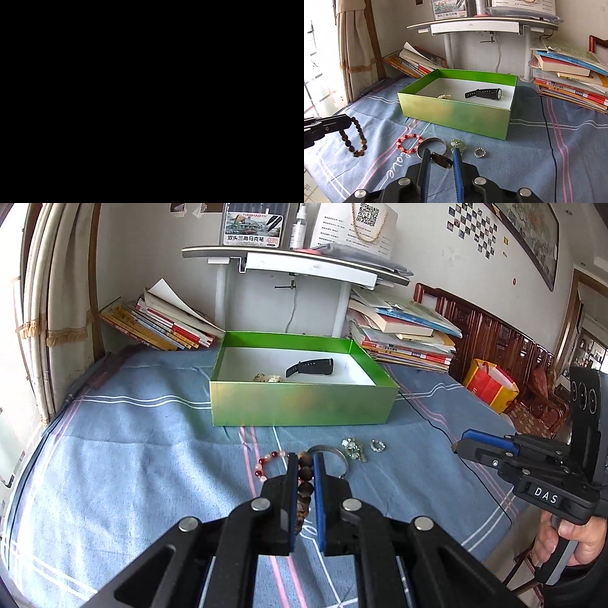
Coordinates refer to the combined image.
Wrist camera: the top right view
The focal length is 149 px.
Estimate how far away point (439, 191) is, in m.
0.211
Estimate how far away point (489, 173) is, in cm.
22.6
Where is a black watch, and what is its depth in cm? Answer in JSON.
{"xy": [485, 94], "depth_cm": 42.6}
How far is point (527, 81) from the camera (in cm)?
52.3
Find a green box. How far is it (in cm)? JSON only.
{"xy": [457, 113], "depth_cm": 30.5}
